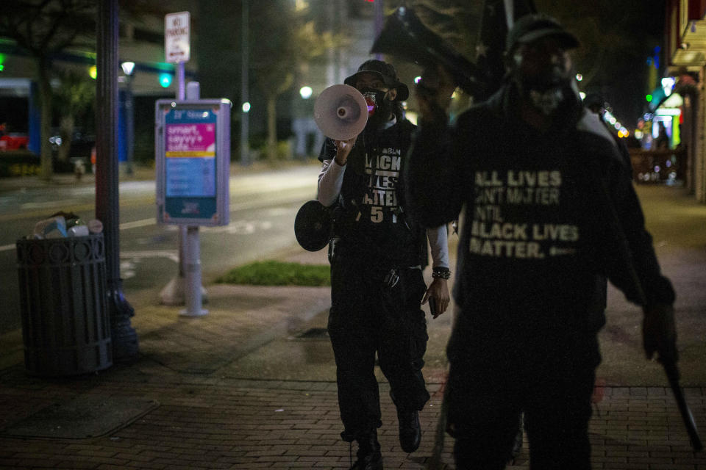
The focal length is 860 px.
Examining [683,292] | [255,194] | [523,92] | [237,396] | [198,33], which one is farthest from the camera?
[198,33]

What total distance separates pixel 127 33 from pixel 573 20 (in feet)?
95.0

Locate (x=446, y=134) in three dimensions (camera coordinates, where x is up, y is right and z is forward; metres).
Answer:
(0.34, 0.32, 2.93)

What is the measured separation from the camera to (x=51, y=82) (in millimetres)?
42375

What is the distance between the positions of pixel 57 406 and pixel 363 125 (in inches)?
123

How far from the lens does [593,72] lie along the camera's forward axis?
2981 centimetres

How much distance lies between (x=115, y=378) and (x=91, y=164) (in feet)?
107

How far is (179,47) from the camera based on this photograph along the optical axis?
9773 millimetres

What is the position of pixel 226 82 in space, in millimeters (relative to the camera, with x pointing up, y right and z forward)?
(11228, -9334, 63000)

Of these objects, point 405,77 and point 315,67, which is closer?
point 405,77

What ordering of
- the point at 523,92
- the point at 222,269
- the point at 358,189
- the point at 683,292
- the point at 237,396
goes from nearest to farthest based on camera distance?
the point at 523,92
the point at 358,189
the point at 237,396
the point at 683,292
the point at 222,269

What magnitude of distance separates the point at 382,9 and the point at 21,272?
691cm

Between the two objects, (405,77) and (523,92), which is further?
(405,77)

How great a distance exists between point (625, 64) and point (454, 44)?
42.8 meters

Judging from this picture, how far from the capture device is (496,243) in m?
2.82

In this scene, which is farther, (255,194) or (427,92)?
(255,194)

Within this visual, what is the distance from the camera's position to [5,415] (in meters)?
5.58

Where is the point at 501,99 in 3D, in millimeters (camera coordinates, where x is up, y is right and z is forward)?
(460, 502, 2900)

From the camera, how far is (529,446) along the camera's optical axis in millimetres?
2922

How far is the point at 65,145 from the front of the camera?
3844 cm

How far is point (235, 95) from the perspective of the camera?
6203cm

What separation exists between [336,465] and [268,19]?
52.5 metres

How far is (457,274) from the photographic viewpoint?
3027 millimetres
